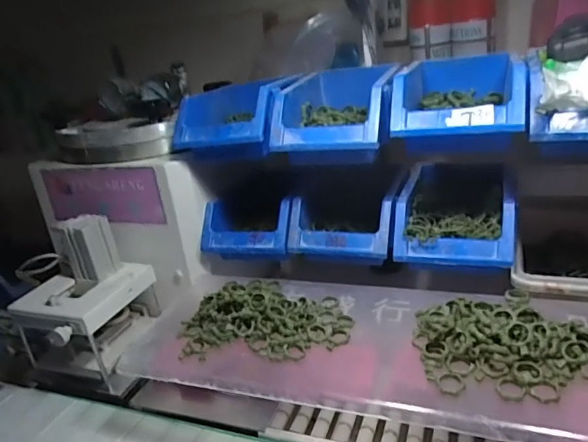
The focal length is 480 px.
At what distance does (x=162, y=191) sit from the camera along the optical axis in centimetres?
60.5

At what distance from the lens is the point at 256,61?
0.824 meters

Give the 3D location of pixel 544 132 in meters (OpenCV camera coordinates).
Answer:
(0.224, -0.079, 0.431)

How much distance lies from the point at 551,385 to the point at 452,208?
0.776 ft

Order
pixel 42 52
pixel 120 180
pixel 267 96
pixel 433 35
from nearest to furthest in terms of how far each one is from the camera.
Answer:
pixel 267 96, pixel 120 180, pixel 433 35, pixel 42 52

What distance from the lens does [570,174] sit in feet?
1.945

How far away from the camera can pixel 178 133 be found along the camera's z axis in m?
0.576

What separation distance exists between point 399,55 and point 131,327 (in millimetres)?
622

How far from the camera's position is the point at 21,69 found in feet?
3.299

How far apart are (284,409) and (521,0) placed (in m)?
0.702

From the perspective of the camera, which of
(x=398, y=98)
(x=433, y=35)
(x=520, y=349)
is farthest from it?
(x=433, y=35)

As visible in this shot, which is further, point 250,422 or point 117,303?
point 117,303

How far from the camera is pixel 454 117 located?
18.04 inches

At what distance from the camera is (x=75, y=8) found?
3.265 feet

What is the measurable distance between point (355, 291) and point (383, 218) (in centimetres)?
8.8

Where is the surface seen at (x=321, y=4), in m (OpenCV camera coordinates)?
(0.051, -0.396, 0.882)

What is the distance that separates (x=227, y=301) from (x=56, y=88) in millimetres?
844

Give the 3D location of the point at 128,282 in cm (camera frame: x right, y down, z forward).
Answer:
(-21.0, 7.8, 60.8)

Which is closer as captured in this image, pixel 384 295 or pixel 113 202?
pixel 384 295

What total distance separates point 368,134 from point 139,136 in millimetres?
313

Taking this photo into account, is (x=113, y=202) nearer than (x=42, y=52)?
Yes

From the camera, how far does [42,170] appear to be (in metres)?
0.672

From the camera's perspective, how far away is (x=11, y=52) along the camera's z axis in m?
0.982
